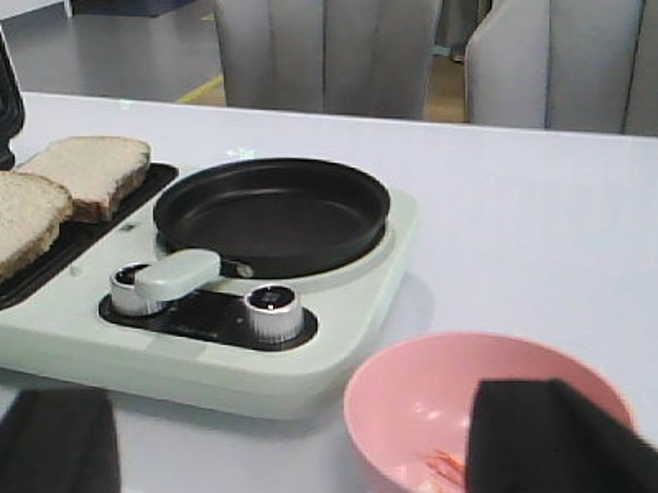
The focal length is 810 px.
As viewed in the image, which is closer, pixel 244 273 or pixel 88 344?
pixel 88 344

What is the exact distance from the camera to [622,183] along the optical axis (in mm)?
770

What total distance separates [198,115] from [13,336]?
561mm

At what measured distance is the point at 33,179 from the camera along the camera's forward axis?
1.886 feet

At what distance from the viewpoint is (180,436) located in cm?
45.8

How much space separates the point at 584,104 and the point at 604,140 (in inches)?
18.47

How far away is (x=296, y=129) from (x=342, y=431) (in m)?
0.531

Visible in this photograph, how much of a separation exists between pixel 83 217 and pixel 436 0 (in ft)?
4.150

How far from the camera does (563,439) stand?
0.096 meters

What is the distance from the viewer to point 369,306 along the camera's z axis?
18.41 inches

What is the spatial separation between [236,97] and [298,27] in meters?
0.211

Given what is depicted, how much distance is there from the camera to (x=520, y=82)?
128.7cm

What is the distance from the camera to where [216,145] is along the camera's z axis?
2.912ft

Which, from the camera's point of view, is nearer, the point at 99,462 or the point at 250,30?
the point at 99,462

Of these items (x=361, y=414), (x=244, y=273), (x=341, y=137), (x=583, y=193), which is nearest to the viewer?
(x=361, y=414)

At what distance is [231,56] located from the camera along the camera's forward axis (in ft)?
5.772

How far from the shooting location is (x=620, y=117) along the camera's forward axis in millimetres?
1312

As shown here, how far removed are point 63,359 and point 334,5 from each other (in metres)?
1.478

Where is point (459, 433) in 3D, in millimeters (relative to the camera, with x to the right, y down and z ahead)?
(68, 97, 433)

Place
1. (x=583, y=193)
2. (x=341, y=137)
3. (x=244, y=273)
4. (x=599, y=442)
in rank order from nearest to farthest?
1. (x=599, y=442)
2. (x=244, y=273)
3. (x=583, y=193)
4. (x=341, y=137)

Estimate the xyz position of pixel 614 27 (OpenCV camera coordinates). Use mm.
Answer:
(438, -339, 1280)

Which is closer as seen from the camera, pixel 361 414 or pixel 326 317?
pixel 361 414

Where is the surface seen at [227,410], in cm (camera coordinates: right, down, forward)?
(-5.5, 8.9, 43.9)
